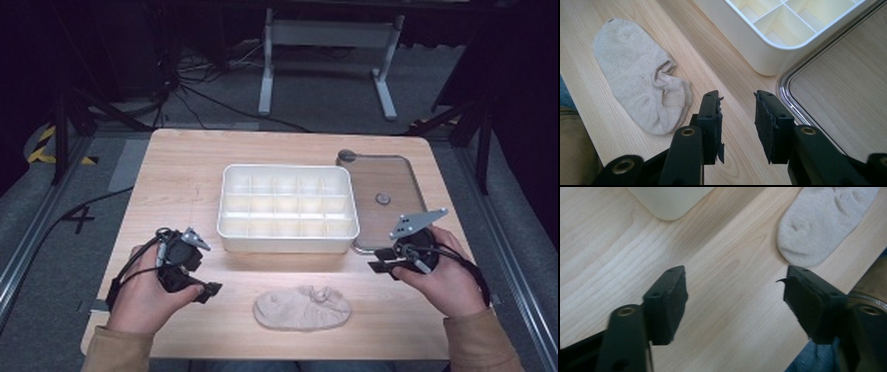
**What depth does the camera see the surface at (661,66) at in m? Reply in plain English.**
About 0.226 metres.

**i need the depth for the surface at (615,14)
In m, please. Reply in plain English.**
It's 0.256 metres away.

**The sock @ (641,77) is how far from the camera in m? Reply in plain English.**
Estimated at 0.223 metres.

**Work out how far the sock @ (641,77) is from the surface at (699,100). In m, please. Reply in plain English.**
Roughly 0.086 metres.

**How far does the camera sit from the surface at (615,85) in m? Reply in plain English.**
I'd say 0.221 metres.

